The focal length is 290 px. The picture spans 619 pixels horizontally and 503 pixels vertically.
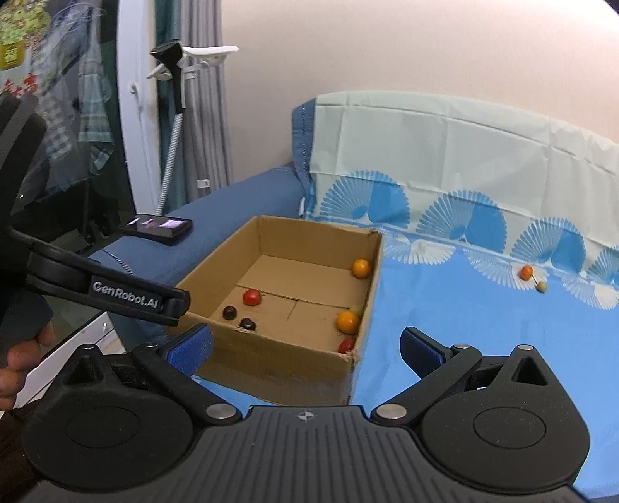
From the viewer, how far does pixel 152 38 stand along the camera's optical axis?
29.64 inches

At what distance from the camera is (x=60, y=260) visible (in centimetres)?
9.0

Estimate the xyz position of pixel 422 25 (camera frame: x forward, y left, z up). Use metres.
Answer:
(0.638, -0.369, 0.746)

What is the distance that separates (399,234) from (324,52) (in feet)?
2.24

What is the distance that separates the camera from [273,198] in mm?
739

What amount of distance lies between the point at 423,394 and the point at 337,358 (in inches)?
9.73

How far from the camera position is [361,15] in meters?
0.70

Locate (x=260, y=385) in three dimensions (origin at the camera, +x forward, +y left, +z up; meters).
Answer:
(0.365, 0.062, -0.170)

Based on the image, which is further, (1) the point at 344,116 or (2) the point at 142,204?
(2) the point at 142,204

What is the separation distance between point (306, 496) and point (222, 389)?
1.359 feet

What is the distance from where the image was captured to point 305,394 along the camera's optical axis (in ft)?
1.13

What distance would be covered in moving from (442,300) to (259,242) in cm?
42.3

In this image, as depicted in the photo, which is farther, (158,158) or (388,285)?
(158,158)

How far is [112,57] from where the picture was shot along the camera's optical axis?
920 millimetres

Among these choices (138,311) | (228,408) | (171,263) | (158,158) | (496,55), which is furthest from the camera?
(158,158)

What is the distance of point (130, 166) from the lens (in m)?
1.02

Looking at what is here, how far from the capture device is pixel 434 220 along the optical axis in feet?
2.45

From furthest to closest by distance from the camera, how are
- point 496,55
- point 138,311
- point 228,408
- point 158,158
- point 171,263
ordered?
1. point 158,158
2. point 496,55
3. point 171,263
4. point 138,311
5. point 228,408

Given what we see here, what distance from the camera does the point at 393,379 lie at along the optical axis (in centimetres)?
40.7

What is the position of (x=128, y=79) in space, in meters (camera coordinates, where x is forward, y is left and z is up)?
(0.850, 0.735, 0.741)

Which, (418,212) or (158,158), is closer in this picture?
(418,212)

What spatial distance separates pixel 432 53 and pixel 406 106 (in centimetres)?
25.6

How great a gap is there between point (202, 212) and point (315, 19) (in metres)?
0.81
